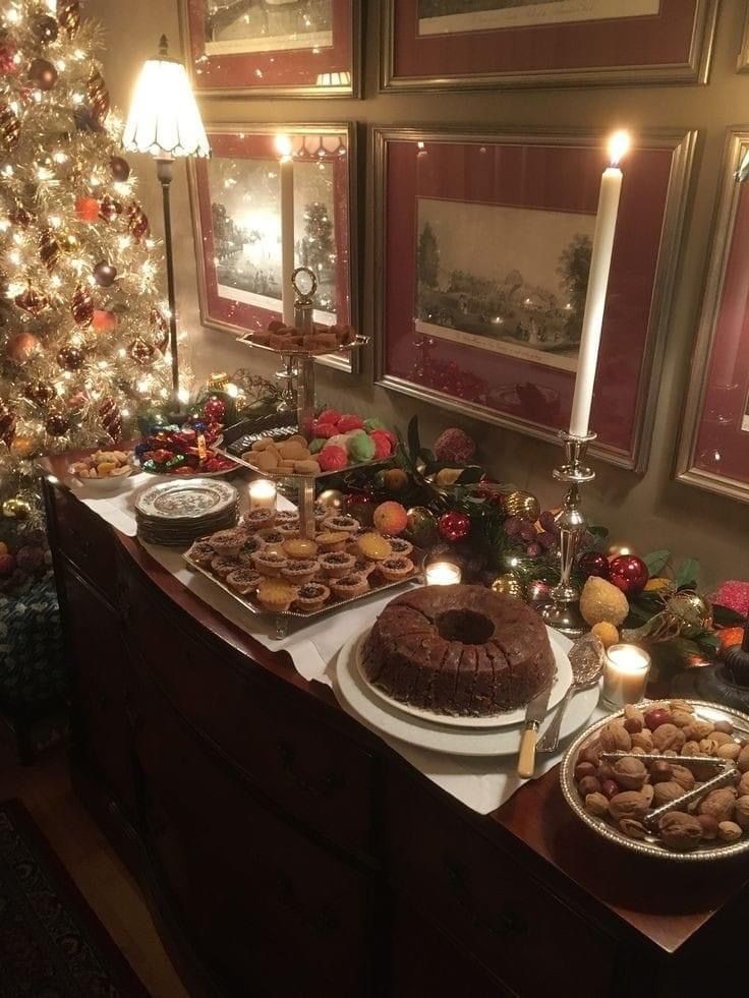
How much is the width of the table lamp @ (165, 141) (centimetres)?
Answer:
About 15.9 cm, judging by the image.
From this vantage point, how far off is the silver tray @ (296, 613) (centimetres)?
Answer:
Somewhere near 165.2 cm.
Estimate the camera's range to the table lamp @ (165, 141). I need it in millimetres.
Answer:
Its depth is about 2326 mm.
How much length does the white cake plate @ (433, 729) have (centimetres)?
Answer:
My estimate is 29.0 cm.
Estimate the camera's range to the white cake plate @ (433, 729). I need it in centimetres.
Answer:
The white cake plate @ (433, 729) sits about 145.3 cm away.
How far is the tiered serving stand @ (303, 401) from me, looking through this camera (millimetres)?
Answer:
I'd estimate 1767 mm.
